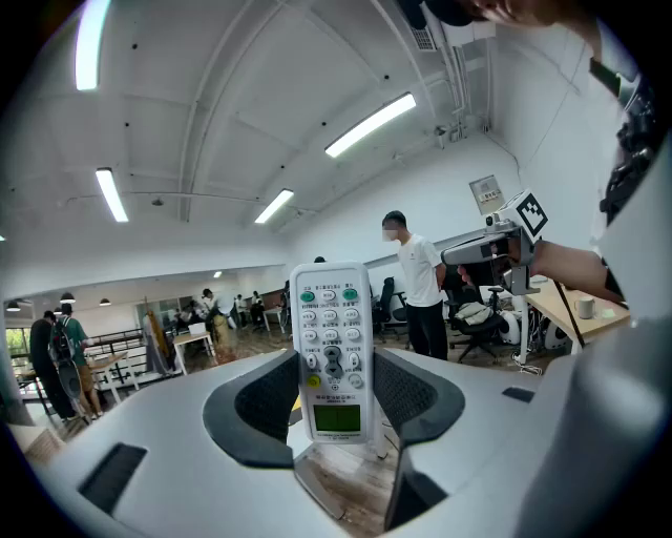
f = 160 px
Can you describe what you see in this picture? A white remote with a small green screen is held between two dark gripper fingers in a large white-walled room with people, desks and office chairs in the background.
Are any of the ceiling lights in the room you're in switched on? Yes, several long ceiling lights are glowing.
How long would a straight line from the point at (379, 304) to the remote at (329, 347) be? Around 10.3 ft, point to point.
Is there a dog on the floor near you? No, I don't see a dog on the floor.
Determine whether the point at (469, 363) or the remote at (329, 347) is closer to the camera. The remote at (329, 347).
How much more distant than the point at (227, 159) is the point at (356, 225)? About 4.5 ft further away.
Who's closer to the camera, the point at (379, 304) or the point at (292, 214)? Should be the point at (379, 304).
